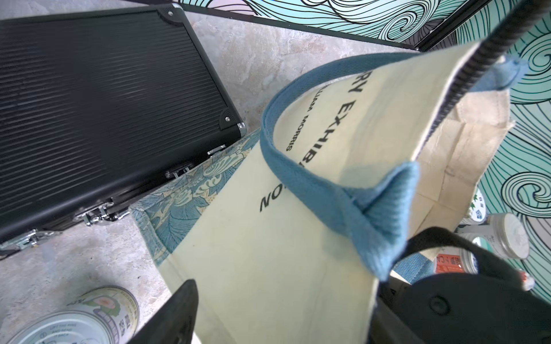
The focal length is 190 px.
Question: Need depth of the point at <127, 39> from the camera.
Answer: roughly 23.8 cm

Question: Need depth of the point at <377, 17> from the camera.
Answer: roughly 52.5 cm

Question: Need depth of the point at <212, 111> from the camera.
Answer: roughly 25.6 cm

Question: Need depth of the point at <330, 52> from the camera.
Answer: roughly 46.8 cm

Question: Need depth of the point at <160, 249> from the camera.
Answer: roughly 16.4 cm

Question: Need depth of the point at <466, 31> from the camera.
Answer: roughly 56.8 cm

